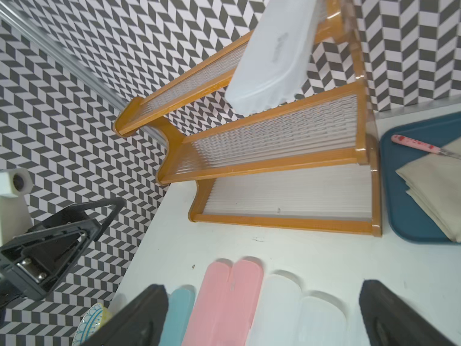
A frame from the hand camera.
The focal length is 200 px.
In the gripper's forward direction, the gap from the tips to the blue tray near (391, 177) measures 26.2cm.
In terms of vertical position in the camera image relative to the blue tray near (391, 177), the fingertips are further down.
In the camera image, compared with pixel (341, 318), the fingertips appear higher.
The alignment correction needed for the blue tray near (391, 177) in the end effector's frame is 25.6cm to the right and 8.6cm down.
